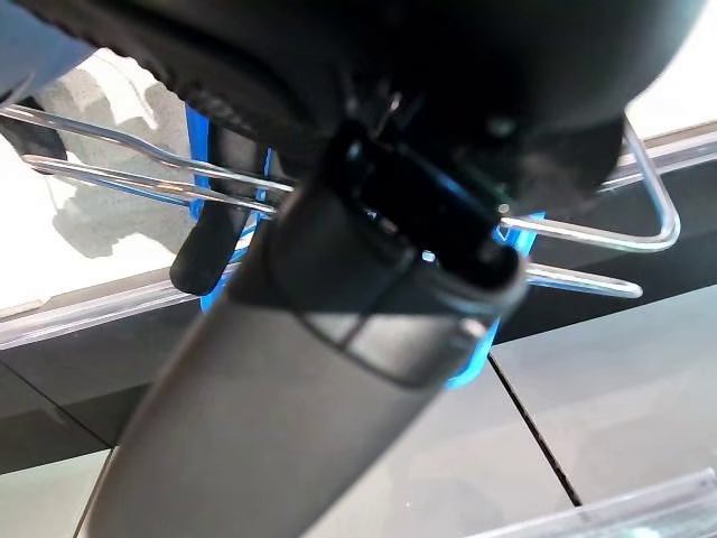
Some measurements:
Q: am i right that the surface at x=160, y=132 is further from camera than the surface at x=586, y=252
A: Nope.
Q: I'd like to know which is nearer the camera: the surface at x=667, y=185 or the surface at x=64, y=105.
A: The surface at x=64, y=105.
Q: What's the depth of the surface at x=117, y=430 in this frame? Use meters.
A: ~0.593 m.
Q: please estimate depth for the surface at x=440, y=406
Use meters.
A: ~0.562 m.
